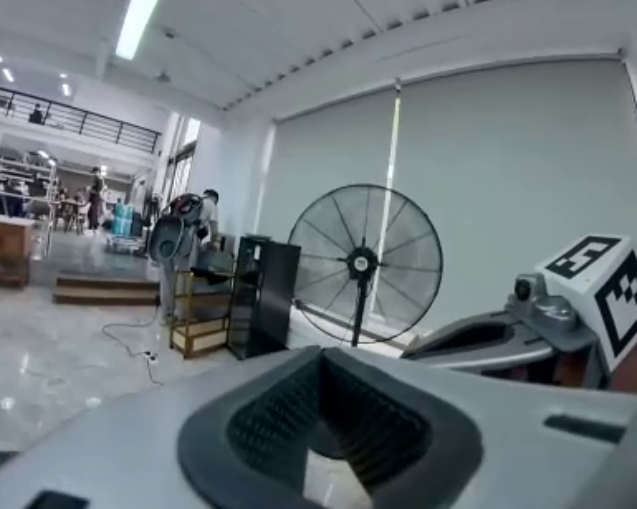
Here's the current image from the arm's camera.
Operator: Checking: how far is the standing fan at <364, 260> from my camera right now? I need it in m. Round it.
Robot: 1.24 m
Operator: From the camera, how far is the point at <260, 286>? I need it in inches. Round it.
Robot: 77 in
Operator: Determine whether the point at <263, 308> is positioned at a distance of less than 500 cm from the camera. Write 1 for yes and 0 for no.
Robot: 1
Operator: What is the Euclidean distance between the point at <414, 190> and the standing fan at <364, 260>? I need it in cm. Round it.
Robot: 93 cm
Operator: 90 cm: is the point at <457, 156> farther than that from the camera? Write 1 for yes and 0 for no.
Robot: 1
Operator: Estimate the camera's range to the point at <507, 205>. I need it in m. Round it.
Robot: 1.38 m
